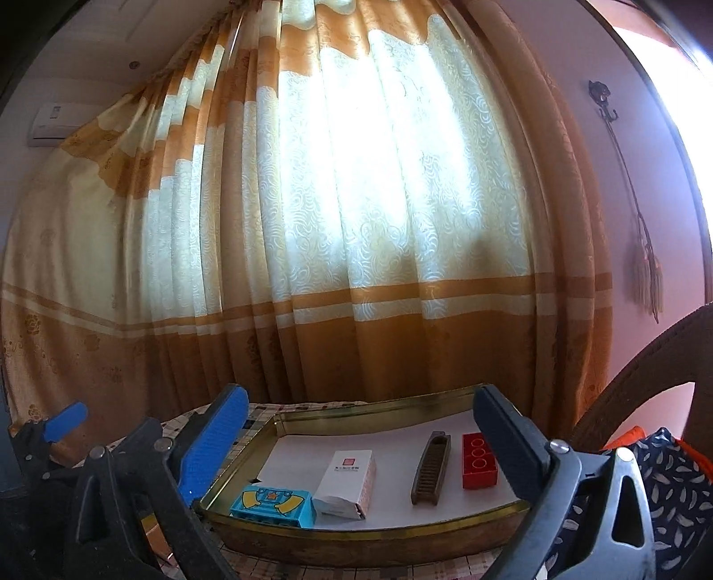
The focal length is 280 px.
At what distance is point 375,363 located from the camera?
0.552 metres

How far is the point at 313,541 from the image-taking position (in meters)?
0.136

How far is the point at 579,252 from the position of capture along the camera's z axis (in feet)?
1.030

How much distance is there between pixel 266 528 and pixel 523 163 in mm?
555

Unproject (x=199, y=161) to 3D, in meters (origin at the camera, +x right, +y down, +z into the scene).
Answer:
(-0.597, -0.545, 0.788)

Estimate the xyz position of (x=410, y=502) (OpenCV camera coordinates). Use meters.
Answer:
(0.045, 0.174, 0.197)

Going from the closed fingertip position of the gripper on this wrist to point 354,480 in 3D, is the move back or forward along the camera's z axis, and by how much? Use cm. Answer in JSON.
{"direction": "forward", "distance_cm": 8.3}

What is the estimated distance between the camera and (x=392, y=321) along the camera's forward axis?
1.828 feet

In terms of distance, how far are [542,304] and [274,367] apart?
0.652 m

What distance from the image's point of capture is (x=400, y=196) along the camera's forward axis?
540 millimetres

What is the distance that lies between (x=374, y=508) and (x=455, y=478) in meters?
0.081

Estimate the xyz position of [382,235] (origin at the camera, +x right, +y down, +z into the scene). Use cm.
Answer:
(4.7, -15.2, 56.1)

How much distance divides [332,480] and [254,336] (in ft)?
1.867

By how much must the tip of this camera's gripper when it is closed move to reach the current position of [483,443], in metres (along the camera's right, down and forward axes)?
(0.121, 0.097, 0.097)

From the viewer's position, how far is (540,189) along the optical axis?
34.2cm

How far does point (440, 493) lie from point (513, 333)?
332 mm

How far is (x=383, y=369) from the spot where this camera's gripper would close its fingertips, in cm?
43.7

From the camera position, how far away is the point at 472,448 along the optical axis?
22.5cm

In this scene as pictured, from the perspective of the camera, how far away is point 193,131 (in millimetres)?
845

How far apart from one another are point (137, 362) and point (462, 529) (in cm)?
141.2

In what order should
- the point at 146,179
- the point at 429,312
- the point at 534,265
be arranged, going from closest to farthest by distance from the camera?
the point at 534,265 < the point at 429,312 < the point at 146,179

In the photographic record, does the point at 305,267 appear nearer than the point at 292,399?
Yes

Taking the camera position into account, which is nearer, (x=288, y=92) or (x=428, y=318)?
(x=428, y=318)

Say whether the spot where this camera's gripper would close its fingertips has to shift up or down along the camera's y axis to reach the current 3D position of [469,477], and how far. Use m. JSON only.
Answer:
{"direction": "down", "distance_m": 0.110}

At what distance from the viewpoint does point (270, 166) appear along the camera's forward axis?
2.067 feet

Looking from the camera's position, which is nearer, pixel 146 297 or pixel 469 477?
pixel 469 477

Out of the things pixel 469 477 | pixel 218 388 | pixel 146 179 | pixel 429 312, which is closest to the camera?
pixel 469 477
